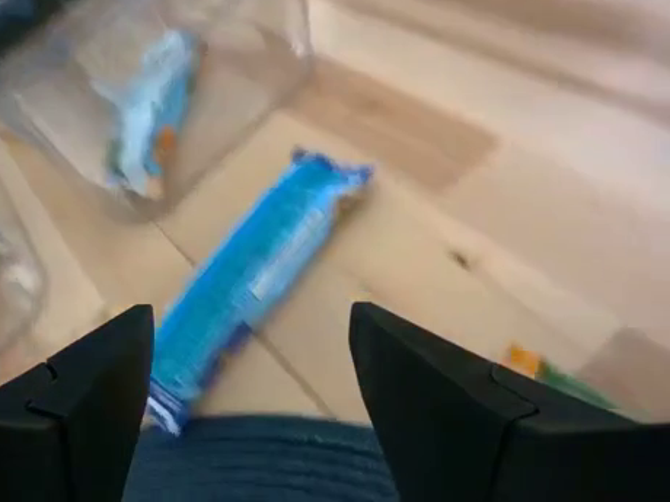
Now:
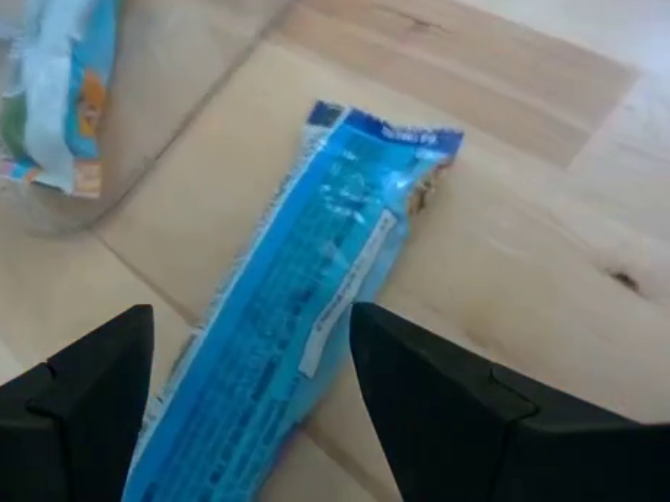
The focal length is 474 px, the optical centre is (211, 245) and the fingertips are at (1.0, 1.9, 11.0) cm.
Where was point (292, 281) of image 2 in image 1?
[256, 245]
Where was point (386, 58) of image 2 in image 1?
[349, 124]
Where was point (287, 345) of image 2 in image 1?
[246, 277]
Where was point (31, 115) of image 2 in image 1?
[124, 149]
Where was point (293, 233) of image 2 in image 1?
[261, 219]
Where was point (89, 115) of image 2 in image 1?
[161, 152]
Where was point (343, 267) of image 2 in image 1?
[286, 238]
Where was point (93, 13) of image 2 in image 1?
[171, 91]
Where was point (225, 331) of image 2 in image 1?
[213, 270]
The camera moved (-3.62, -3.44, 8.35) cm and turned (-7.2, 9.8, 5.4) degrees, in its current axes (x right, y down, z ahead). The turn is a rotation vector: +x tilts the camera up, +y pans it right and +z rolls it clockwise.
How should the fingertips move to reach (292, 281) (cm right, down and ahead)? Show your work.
Same point in image 1: (256, 245)
Lens distortion: small
With the camera's turn undone = (256, 245) rotated by (7.2, -9.8, -5.4) degrees = (172, 185)
Disparity in x = 172 − 292 = -120 px
Pixels from centre = 172 − 211 = -39 px
Depth = (focal length × move right − pixels from centre × move ahead) ÷ disparity = (474 × (-3.62) − (-39) × 8.35) ÷ (-120) = (-1715.88 − (-325.65)) ÷ (-120) = -1390.23 ÷ (-120) = 11.6 cm
Right of the camera = (x − centre x) × depth ÷ focal length = (292 − 211) × 11.6 ÷ 474 = 2.0 cm
Down from the camera = (y − centre y) × depth ÷ focal length = (281 − 245) × 11.6 ÷ 474 = 0.9 cm
Offset = (right, down, depth) − fingertips = (2.0, 0.9, 11.6) − (1.0, 1.9, 11.0) = (1.0, -1.0, 0.6) cm
Between the fingers? maybe
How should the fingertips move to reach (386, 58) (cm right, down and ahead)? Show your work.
Same point in image 1: (349, 124)
Lens distortion: small
With the camera's turn undone = (349, 124) rotated by (7.2, -9.8, -5.4) degrees = (254, 54)
Disparity in x = 254 − 386 = -132 px
Pixels from centre = 254 − 211 = 43 px
Depth = (focal length × move right − pixels from centre × move ahead) ÷ disparity = (474 × (-3.62) − 43 × 8.35) ÷ (-132) = (-1715.88 − 359.05) ÷ (-132) = -2074.93 ÷ (-132) = 15.7 cm
Right of the camera = (x − centre x) × depth ÷ focal length = (386 − 211) × 15.7 ÷ 474 = 5.8 cm
Down from the camera = (y − centre y) × depth ÷ focal length = (58 − 245) × 15.7 ÷ 474 = -6.2 cm
Offset = (right, down, depth) − fingertips = (5.8, -6.2, 15.7) − (1.0, 1.9, 11.0) = (4.8, -8.1, 4.7) cm
Between the fingers? no
